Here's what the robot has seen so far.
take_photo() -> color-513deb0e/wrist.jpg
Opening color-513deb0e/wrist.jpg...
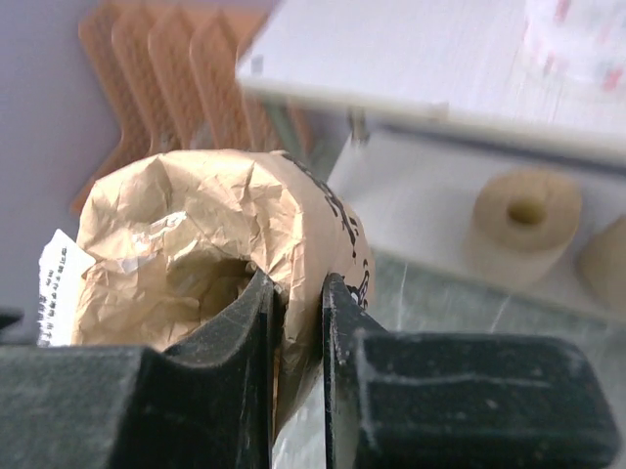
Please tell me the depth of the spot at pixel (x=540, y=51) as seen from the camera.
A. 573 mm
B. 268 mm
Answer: B. 268 mm
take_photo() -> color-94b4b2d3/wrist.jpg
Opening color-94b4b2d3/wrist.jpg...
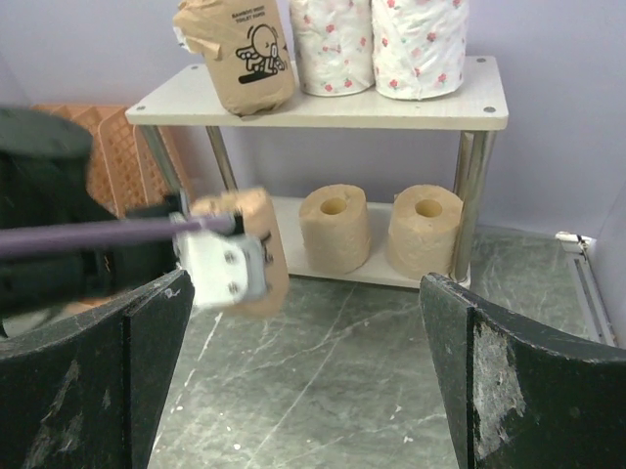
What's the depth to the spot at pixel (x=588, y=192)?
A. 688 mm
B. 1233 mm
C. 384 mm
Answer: A. 688 mm
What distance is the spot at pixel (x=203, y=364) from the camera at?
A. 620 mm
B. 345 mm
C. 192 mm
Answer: A. 620 mm
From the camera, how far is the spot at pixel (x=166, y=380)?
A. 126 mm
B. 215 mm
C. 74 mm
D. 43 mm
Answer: A. 126 mm
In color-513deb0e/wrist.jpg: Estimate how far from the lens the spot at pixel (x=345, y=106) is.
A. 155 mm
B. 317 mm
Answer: B. 317 mm
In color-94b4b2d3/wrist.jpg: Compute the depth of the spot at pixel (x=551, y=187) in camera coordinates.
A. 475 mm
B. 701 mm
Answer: B. 701 mm
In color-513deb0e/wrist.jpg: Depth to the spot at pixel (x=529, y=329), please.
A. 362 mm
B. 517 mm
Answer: B. 517 mm
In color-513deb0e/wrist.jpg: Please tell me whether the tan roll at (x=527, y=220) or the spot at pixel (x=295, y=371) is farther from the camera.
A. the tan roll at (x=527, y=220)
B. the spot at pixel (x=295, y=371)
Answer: A. the tan roll at (x=527, y=220)
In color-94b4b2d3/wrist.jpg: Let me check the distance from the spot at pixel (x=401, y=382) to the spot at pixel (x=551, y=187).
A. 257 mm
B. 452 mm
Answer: B. 452 mm
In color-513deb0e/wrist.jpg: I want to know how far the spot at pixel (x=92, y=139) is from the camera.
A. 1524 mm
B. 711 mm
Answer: B. 711 mm
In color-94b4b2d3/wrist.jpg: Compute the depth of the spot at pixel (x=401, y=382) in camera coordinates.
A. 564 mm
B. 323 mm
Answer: A. 564 mm
